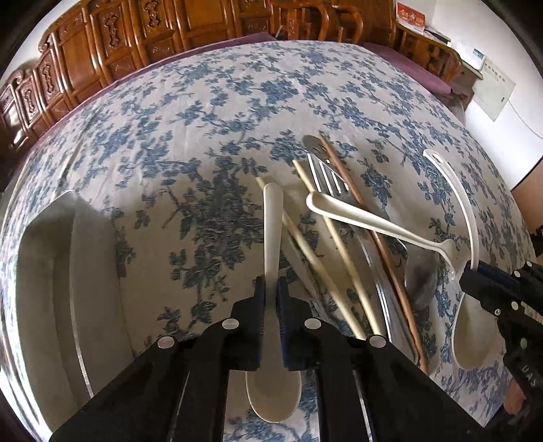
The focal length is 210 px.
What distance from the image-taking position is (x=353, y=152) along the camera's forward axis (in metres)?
0.18

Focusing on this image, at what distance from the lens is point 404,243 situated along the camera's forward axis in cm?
12.7

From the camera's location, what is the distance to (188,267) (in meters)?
0.14

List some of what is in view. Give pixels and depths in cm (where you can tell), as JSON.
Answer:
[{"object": "table", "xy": [210, 112], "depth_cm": 20.9}, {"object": "white tray", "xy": [44, 272]}, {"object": "white fork", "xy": [377, 226], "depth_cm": 11.9}, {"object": "cream spoon", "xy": [273, 238], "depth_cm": 13.9}]

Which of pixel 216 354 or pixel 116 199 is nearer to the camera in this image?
pixel 216 354

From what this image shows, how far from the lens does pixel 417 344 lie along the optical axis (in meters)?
0.10

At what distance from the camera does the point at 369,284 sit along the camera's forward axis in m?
0.13

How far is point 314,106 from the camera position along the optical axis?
0.21 meters

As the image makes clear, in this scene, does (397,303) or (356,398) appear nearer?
(356,398)

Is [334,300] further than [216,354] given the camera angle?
Yes

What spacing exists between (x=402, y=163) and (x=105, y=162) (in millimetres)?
341

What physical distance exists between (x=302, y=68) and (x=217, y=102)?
166 mm

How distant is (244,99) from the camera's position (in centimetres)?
21.9

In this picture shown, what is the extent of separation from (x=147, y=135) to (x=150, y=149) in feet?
0.11

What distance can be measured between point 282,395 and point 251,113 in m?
0.26

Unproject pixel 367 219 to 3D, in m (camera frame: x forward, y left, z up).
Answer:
(0.120, -0.060, 0.007)

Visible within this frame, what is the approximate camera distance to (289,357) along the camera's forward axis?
69 mm

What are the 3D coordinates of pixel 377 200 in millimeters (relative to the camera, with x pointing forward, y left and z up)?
(156, -89, 25)
